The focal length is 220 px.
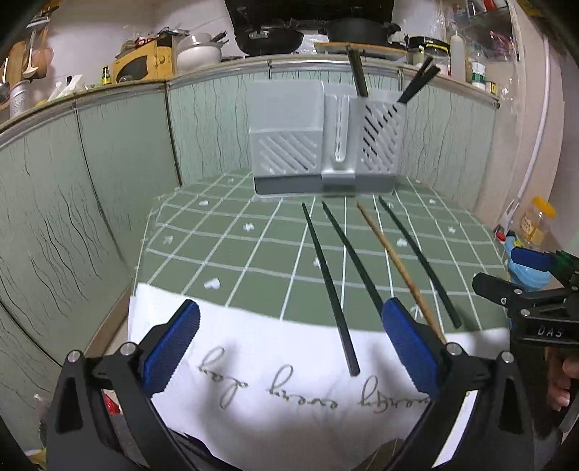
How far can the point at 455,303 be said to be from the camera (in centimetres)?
19.1

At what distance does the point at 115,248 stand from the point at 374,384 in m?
0.90

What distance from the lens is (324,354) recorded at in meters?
0.16

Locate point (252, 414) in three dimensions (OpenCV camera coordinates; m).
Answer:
(-0.026, 0.127, 0.121)

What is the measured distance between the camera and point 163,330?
0.258ft

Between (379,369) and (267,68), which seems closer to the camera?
(379,369)

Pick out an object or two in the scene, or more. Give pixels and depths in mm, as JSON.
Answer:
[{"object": "grey utensil holder", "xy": [290, 144], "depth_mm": 334}, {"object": "green checked tablecloth", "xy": [224, 250], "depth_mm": 275}]

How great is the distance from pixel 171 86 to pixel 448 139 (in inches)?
47.15

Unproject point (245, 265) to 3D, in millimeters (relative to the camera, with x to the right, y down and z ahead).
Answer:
(-50, 34, 252)

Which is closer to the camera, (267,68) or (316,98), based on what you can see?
(316,98)

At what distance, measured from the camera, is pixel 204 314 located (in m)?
0.20

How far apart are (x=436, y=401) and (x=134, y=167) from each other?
1.00 metres

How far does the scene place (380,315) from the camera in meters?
0.19

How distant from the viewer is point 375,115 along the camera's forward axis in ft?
1.01

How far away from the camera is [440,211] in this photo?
1.223ft

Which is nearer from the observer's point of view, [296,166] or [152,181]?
[296,166]

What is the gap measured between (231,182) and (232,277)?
277mm

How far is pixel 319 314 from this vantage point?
196mm
